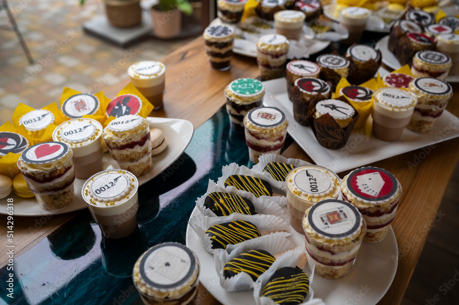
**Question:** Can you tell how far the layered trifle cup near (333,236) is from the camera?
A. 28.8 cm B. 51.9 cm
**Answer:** B. 51.9 cm

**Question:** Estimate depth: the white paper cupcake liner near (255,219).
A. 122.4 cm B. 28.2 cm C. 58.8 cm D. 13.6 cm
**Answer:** C. 58.8 cm

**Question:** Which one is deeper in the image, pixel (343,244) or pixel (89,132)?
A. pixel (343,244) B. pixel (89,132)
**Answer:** B. pixel (89,132)

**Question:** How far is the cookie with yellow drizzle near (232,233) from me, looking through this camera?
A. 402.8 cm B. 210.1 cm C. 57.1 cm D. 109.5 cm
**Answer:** C. 57.1 cm

